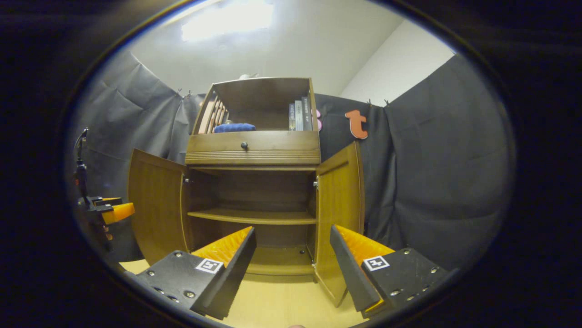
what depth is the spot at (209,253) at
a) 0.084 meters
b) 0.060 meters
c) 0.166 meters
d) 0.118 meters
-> a)
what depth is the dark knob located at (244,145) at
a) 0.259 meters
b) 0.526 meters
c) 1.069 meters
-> b)
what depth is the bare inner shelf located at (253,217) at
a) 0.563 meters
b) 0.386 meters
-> a)
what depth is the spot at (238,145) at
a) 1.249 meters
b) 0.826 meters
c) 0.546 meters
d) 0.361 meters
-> c)
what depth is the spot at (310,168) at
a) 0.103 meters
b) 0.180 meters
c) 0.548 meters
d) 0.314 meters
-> c)
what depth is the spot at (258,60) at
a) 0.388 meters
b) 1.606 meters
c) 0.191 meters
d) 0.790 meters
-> b)
